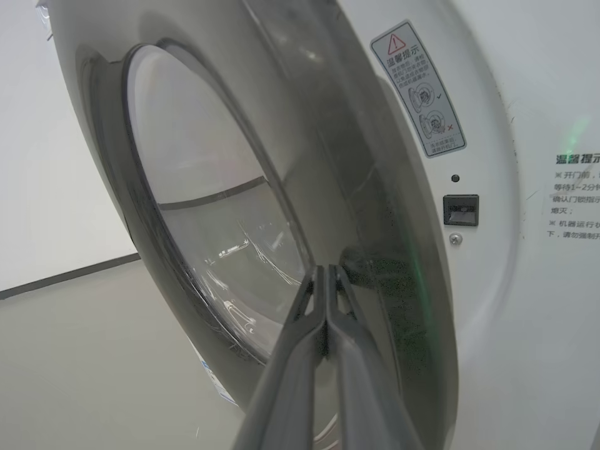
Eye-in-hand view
**Question:** What distance is the surface at (579, 402) from the camera at? I need it in mm. Tell me briefly.
**Answer:** The surface at (579, 402) sits about 202 millimetres away.

**Question:** camera to the surface at (554, 220) distance pls
I need it in mm. Tell me briefly.
**Answer:** 170 millimetres, roughly.

**Question:** How far from the surface at (525, 81) is the surface at (554, 220)? I need it in mm. Tell me briefly.
**Answer:** Best guess: 80 millimetres.

**Question:** How distant is the surface at (579, 402) from the surface at (141, 387)? I need it in mm. Tell me briefly.
**Answer:** About 983 millimetres apart.

**Question:** Measure the surface at (492, 315) to the surface at (537, 72), straight line. I need it in mm. Tell me briefly.
**Answer:** roughly 165 millimetres

**Question:** Between the surface at (492, 315) and the surface at (500, 98), what's closest to the camera? Tell me briefly.
**Answer:** The surface at (500, 98) is nearer the lens.

